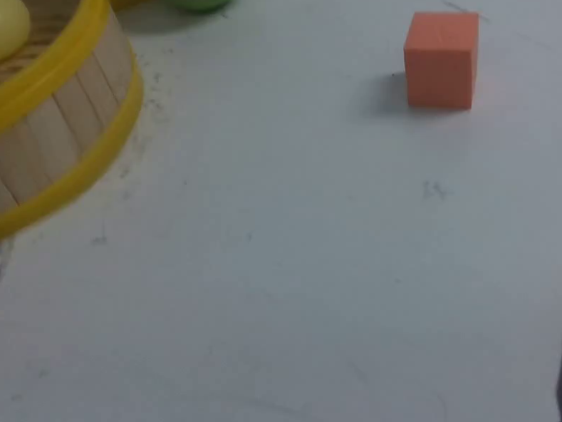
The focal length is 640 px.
**Question:** 7 cm wide hole, the matte orange cube pass or not
**Answer:** Yes

**Question:** Compute the depth of the matte orange cube in camera coordinates. I need it in cm. Number only.
**Answer:** 32.2

